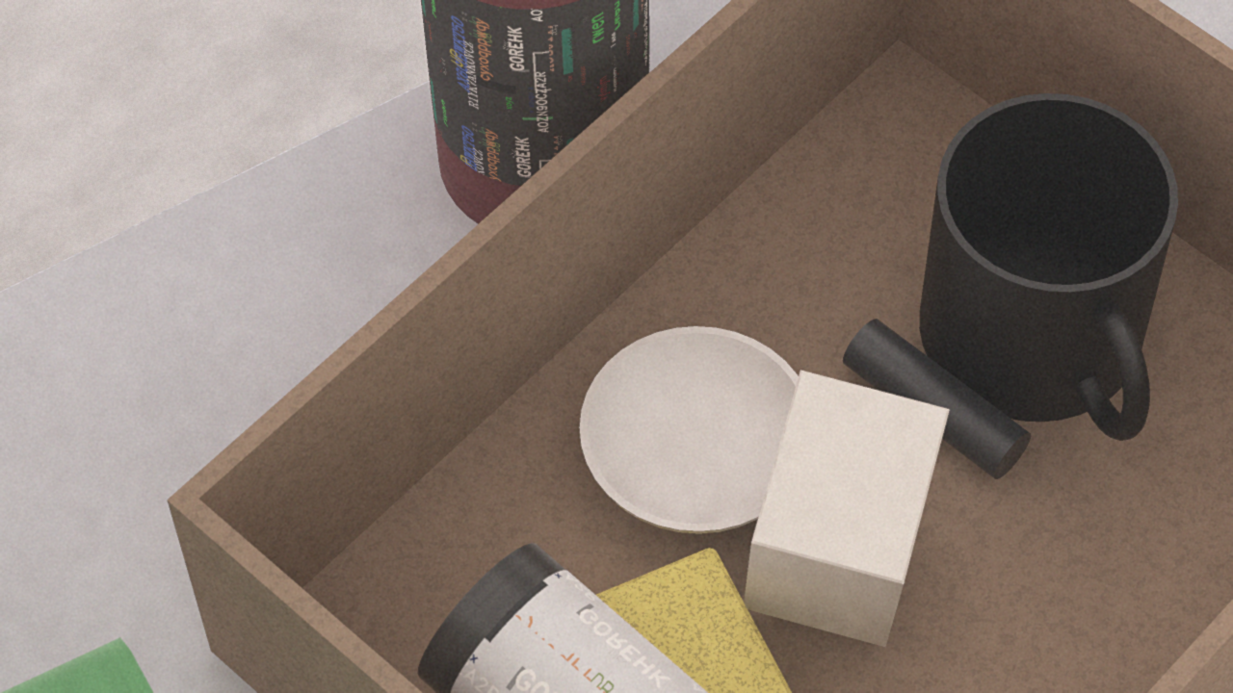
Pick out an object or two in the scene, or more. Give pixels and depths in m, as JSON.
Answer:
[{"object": "bowl", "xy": [688, 427], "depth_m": 1.193}, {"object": "box", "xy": [843, 507], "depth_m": 1.069}]

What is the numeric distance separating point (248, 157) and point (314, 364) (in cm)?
59.0

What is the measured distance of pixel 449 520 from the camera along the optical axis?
3.863ft

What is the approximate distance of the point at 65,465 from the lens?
3.923ft

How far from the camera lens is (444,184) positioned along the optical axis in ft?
4.136

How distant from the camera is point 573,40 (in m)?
1.135

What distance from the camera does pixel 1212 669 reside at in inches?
40.60

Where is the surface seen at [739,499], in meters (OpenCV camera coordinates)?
(0.047, 0.059, 1.175)

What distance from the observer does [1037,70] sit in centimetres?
123.4

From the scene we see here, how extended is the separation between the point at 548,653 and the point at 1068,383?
25.6 cm

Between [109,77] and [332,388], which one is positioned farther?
[109,77]

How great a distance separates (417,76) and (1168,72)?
2.401 feet

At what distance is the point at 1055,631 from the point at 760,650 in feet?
0.393

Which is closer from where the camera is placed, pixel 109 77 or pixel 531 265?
pixel 531 265

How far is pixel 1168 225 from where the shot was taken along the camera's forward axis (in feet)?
3.706

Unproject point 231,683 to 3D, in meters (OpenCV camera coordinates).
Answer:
(-0.144, 0.126, 1.146)

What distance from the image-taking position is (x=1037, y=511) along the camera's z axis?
1.176 m
